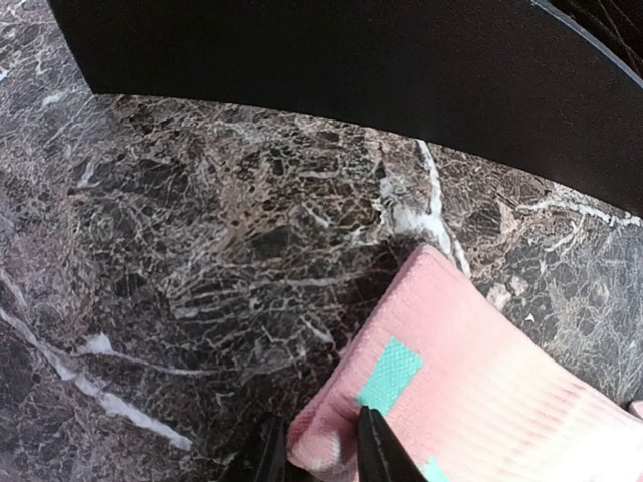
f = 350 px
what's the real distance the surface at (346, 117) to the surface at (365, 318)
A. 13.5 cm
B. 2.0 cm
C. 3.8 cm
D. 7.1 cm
D. 7.1 cm
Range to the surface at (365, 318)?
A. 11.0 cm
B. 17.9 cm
A. 11.0 cm
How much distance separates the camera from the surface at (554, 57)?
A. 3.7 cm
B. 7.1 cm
B. 7.1 cm
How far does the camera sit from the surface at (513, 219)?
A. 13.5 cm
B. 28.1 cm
A. 13.5 cm
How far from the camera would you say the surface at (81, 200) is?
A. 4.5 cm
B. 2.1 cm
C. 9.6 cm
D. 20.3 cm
C. 9.6 cm
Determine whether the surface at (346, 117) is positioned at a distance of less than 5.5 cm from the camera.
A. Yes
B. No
B. No
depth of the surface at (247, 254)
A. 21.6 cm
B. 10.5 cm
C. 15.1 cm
B. 10.5 cm
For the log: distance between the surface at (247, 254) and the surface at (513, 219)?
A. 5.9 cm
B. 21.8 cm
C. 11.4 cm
C. 11.4 cm
